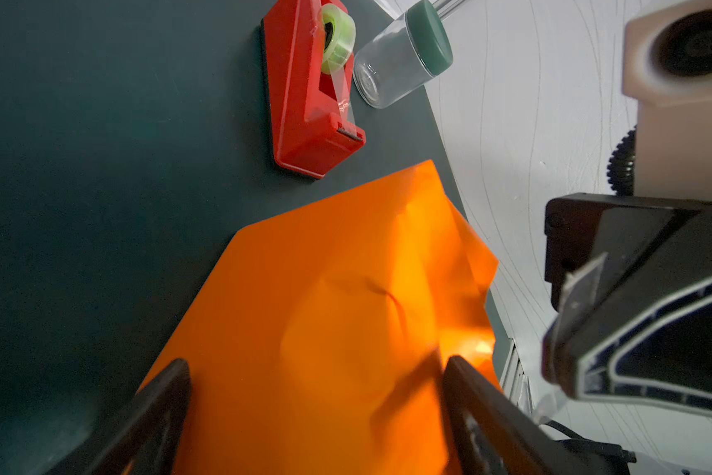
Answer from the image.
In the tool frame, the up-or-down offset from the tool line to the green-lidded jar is 10.2 centimeters up.
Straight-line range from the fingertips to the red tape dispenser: 24.2 centimeters.
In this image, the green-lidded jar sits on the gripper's right.
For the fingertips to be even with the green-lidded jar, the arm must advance 32.4 centimeters.
